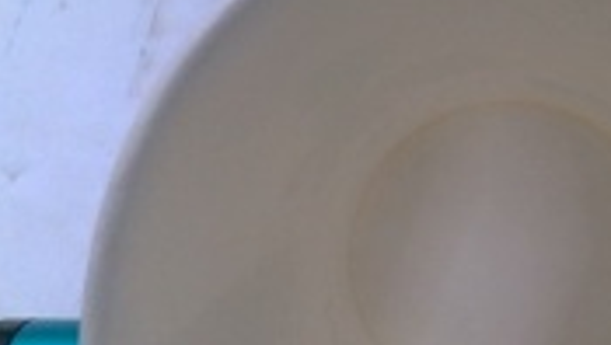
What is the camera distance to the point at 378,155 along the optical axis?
104mm

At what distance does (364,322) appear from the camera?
10.7cm

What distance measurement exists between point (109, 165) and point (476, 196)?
0.131 m

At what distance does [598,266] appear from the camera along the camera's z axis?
10.0 centimetres

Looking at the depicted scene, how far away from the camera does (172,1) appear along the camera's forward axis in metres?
0.231

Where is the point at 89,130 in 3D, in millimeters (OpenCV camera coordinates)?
(-57, -10, 218)

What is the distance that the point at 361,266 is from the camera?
0.107m

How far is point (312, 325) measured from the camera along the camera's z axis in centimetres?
9.5

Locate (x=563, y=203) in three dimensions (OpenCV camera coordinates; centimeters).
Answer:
(3.6, 0.4, 10.2)

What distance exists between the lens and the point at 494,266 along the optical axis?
0.104 meters

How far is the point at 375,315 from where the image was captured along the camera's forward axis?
10.8cm

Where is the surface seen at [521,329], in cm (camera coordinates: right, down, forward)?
(3.1, 2.2, 10.4)

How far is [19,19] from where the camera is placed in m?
0.236
